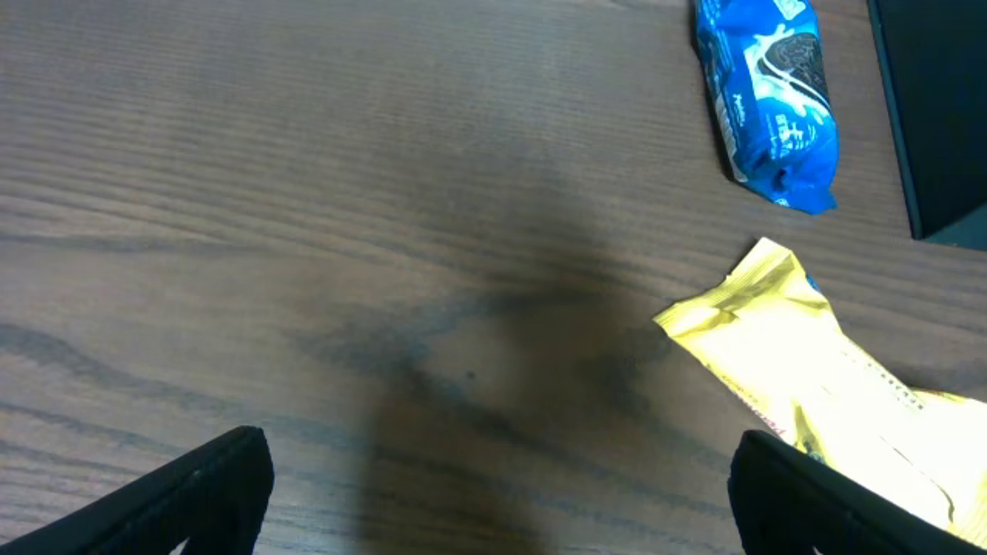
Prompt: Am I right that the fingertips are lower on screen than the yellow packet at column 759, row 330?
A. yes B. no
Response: A

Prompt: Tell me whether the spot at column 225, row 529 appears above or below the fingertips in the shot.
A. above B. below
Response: B

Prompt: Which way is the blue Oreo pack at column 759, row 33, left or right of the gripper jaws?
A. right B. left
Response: A

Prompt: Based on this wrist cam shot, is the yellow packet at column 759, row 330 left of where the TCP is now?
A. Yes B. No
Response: B

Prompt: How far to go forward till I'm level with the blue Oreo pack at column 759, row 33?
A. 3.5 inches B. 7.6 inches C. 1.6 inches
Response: B

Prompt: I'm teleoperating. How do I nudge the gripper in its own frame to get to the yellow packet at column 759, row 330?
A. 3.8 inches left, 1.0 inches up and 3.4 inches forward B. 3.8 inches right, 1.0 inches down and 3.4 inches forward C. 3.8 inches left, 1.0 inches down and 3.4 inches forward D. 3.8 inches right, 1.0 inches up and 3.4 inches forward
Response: B

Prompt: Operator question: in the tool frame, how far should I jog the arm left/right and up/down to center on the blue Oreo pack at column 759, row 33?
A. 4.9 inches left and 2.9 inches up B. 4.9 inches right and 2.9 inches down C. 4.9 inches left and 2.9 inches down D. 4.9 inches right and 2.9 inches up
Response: D

